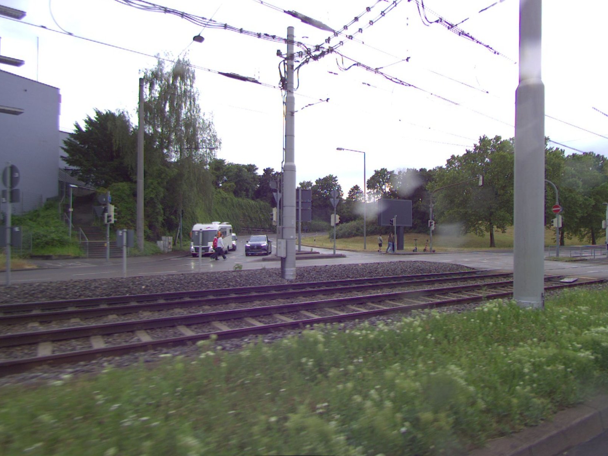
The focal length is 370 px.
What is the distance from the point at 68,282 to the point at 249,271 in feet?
17.0

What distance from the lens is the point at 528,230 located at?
6489 mm

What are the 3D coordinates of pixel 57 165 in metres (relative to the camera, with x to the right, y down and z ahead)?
(-27.60, -6.69, 41.49)

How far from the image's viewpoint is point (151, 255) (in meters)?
27.1

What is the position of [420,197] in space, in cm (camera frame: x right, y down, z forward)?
(2220, -569, 7190)

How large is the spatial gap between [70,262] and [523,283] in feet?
72.3

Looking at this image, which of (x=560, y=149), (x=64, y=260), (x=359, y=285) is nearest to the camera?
(x=359, y=285)

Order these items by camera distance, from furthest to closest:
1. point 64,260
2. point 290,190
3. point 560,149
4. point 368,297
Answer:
point 560,149 > point 64,260 > point 290,190 > point 368,297

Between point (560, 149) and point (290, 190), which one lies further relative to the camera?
point (560, 149)

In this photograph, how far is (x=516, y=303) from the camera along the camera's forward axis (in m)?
5.49

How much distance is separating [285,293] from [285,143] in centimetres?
591

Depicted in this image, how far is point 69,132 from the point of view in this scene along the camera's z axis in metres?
37.1

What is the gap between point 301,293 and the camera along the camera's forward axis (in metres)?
9.55

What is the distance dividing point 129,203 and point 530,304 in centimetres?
3238

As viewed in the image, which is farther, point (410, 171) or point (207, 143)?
point (410, 171)

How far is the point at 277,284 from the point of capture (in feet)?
38.3

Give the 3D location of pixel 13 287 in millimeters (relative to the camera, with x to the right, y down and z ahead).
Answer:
(-6839, 1349, 8692)

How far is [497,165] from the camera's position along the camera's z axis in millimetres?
51455

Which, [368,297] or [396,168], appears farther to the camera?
[396,168]

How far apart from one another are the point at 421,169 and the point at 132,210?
56557 mm

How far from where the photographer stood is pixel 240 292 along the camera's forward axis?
9.28m

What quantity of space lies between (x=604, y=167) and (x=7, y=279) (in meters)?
87.7

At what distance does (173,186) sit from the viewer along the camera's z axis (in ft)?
118
